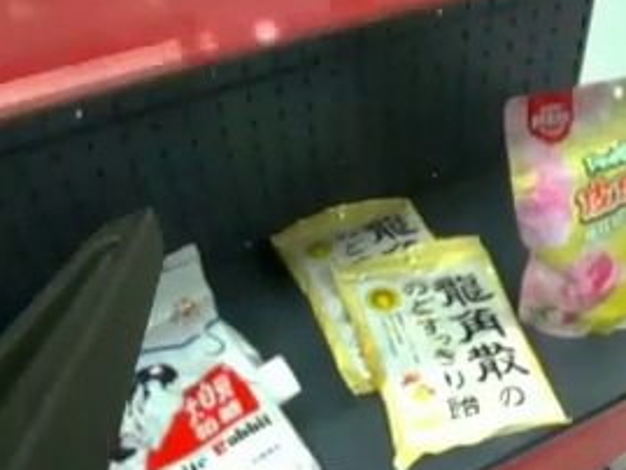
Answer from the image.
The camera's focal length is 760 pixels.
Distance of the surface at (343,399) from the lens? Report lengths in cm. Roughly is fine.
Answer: Looks like 57 cm.
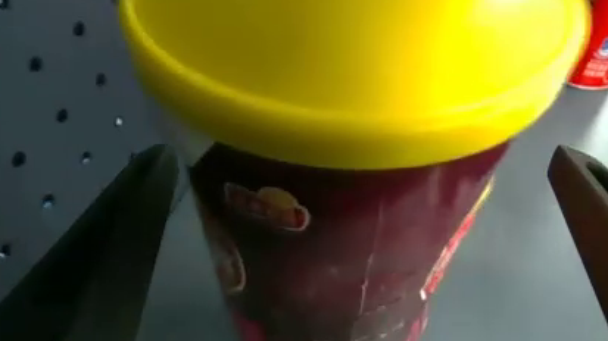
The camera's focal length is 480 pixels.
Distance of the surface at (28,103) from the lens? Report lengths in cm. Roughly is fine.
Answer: Looks like 18 cm.
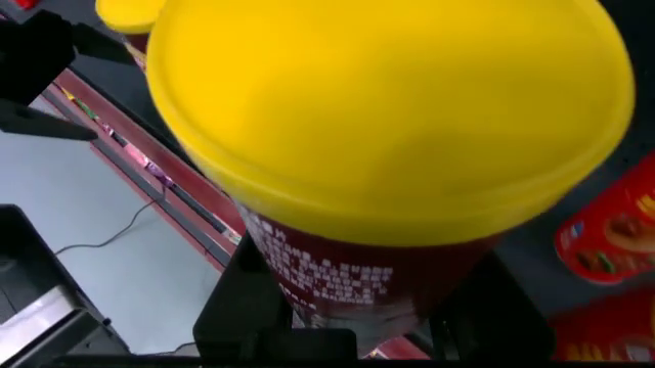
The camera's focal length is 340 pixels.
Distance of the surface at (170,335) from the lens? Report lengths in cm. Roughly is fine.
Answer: Looks like 119 cm.
